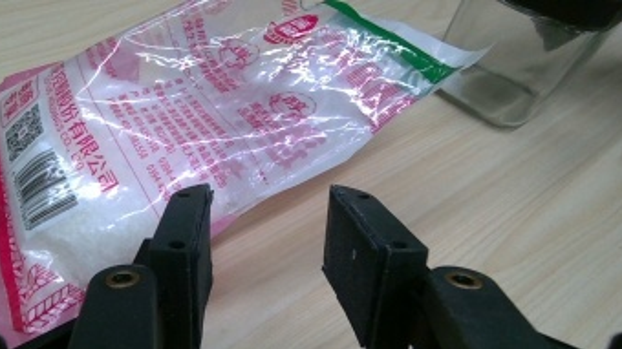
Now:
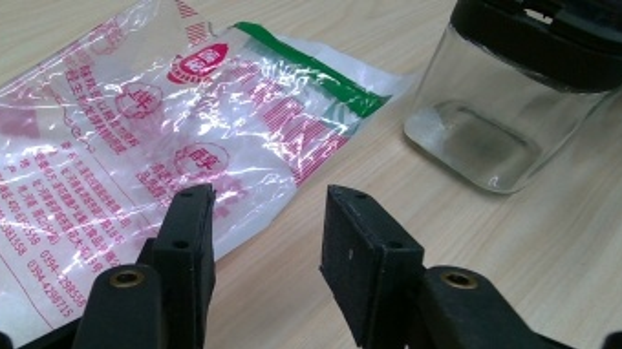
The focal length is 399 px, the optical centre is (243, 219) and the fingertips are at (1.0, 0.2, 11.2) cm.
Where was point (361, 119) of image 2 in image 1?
[433, 85]
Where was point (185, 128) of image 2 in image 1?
[278, 80]
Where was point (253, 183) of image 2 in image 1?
[335, 127]
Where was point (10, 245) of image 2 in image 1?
[134, 150]
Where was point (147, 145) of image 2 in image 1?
[246, 89]
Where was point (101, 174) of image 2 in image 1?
[208, 106]
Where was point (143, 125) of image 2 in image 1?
[242, 73]
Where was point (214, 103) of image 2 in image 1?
[304, 62]
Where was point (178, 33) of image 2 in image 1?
[274, 3]
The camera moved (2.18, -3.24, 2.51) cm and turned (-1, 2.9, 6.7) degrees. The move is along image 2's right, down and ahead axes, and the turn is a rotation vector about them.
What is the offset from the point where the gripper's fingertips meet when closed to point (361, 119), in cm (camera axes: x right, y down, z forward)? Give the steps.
Match in image 1: (433, 85)
Lens distortion: small
Corrected for the turn = (433, 85) rotated by (1, -2.9, -6.7) degrees = (393, 60)
Disparity in y = 60 - 119 = -59 px
Pixels from centre = 60 - 219 = -159 px
Depth = (focal length * move down - pixels from centre * move ahead) / disparity = (399 * (-3.24) - (-159) * 2.51) / (-59) = (-1292.76 - (-399.09)) / (-59) = -893.67 / (-59) = 15.1 cm
Right of the camera = (x - centre x) * depth / focal length = (361 - 243) * 15.1 / 399 = 4.5 cm
Down from the camera = (y - centre y) * depth / focal length = (119 - 219) * 15.1 / 399 = -3.8 cm
From the fingertips = (right, down, depth) - fingertips = (4.5, -3.8, 15.1) - (1.0, 0.2, 11.2) = (3.5, -4.0, 3.9) cm
Between the fingers? no
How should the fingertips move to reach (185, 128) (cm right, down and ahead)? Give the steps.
Match in image 1: (278, 80)
Lens distortion: small
Corrected for the turn = (278, 80) rotated by (1, -2.9, -6.7) degrees = (241, 70)
Disparity in y = 70 - 128 = -58 px
Pixels from centre = 70 - 219 = -149 px
Depth = (focal length * move down - pixels from centre * move ahead) / disparity = (399 * (-3.24) - (-149) * 2.51) / (-58) = (-1292.76 - (-373.99)) / (-58) = -918.77 / (-58) = 15.8 cm
Right of the camera = (x - centre x) * depth / focal length = (185 - 243) * 15.8 / 399 = -2.3 cm
Down from the camera = (y - centre y) * depth / focal length = (128 - 219) * 15.8 / 399 = -3.6 cm
From the fingertips = (right, down, depth) - fingertips = (-2.3, -3.6, 15.8) - (1.0, 0.2, 11.2) = (-3.3, -3.8, 4.6) cm
Between the fingers? no
